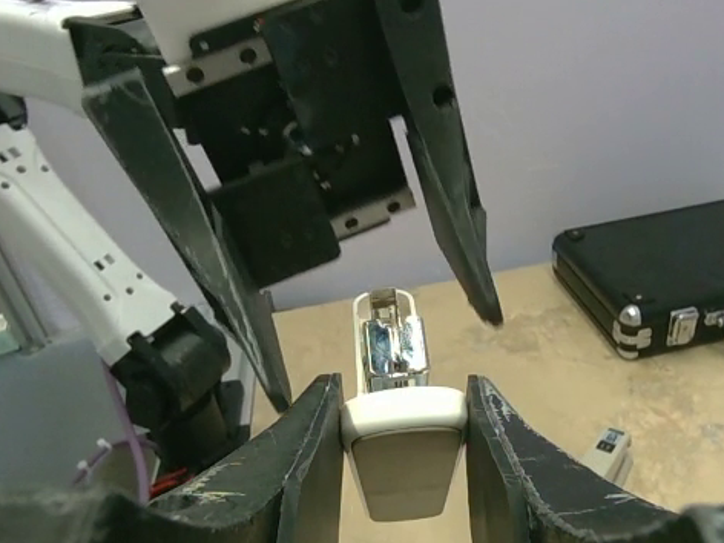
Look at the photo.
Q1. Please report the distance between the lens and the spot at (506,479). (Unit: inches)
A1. 3.3 in.

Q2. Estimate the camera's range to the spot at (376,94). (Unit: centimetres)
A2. The camera is 22.5 cm from the spot at (376,94).

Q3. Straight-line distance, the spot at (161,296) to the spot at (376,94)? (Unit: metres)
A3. Best guess: 0.348 m.

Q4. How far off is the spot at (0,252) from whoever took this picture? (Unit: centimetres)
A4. Looks like 74.7 cm.

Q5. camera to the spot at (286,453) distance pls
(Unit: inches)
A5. Maybe 3.6 in.

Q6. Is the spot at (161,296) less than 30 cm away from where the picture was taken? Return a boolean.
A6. false

